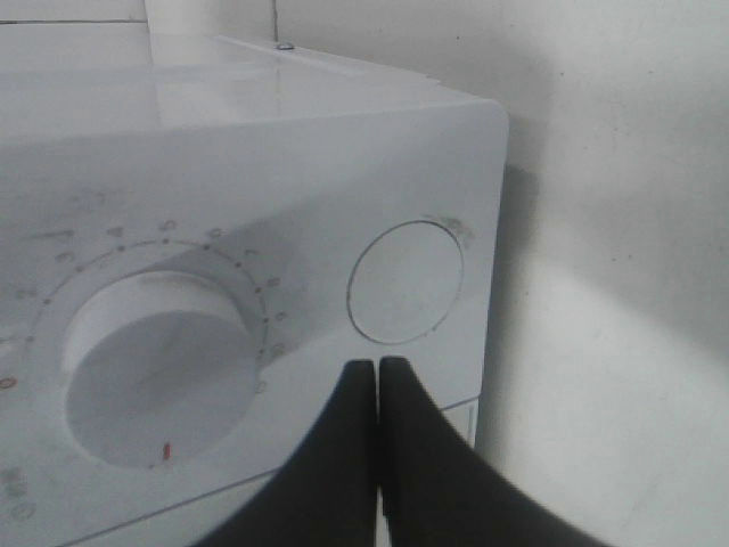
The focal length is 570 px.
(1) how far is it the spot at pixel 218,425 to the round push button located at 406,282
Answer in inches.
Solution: 2.3 in
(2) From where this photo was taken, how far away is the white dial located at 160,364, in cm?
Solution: 10.9 cm
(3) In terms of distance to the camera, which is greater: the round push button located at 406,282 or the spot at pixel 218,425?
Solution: the round push button located at 406,282
